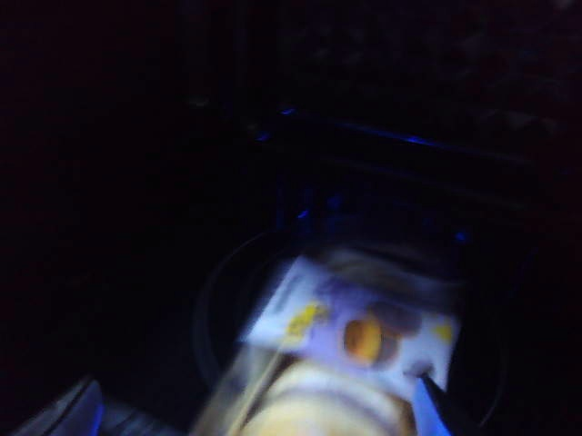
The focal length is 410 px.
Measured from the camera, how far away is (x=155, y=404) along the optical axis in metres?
0.169

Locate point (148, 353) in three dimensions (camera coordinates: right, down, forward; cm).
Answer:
(-6.6, 6.2, 18.7)

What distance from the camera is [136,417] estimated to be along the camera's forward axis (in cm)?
16.5

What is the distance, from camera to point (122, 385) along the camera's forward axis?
17.5cm

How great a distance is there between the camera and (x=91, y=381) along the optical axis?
0.288ft

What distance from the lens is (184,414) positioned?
16.6 centimetres

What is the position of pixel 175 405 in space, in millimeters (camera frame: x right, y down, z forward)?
(-49, 77, 169)

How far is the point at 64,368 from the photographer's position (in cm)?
17.9

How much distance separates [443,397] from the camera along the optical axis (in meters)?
0.088

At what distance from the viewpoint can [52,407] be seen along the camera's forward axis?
0.260 ft

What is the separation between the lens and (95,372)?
17.9 cm
